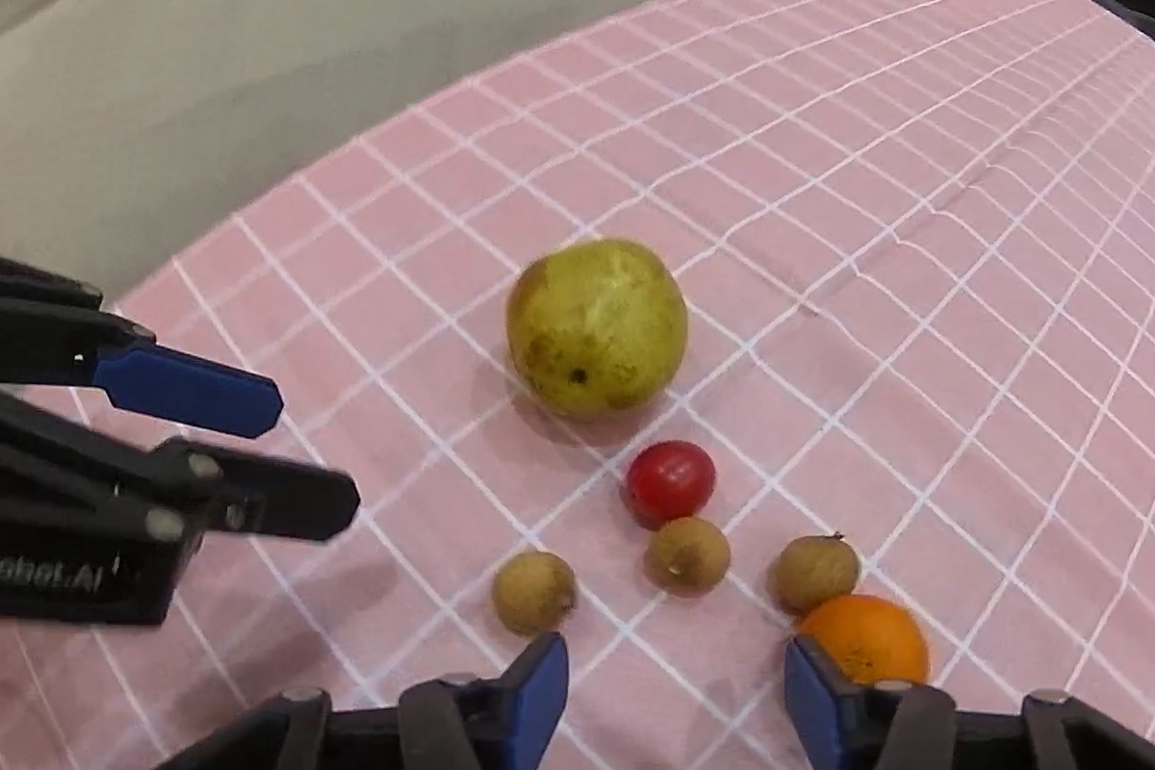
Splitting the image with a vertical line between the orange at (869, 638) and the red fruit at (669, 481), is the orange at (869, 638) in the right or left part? right
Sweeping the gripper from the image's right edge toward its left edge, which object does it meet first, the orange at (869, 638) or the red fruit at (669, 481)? the orange
